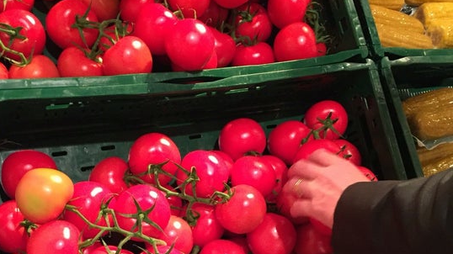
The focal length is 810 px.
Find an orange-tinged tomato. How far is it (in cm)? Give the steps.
Location: (43, 194)
Opposite edges: (22, 212), (66, 175)
Size in the image = √((66 − 22)² + (212 − 175)²) = 57 px
Real size ≈ 6.7 cm
Distance from the camera = focal length × real size ÷ size in the image = 810 × 6.7 ÷ 57 = 95.2 cm
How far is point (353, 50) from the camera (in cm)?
118.3
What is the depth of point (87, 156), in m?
1.159
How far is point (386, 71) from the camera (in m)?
1.195
